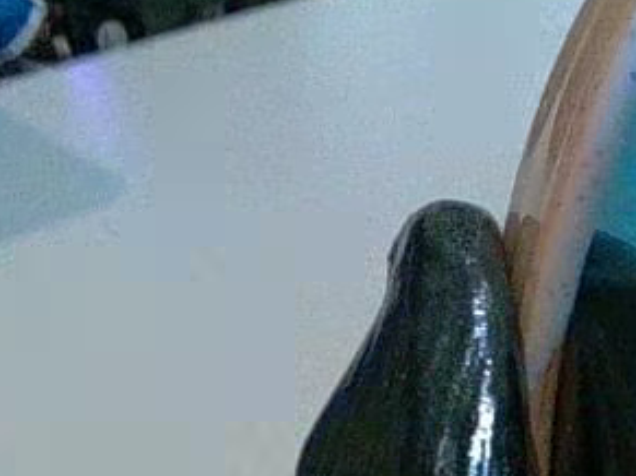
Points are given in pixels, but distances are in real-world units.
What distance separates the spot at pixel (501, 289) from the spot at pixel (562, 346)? 0.3 inches
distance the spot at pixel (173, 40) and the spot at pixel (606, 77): 32.0 inches
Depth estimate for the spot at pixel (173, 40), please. 33.2 inches
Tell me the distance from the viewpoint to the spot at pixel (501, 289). 2.9 inches
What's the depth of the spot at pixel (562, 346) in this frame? 2.8 inches
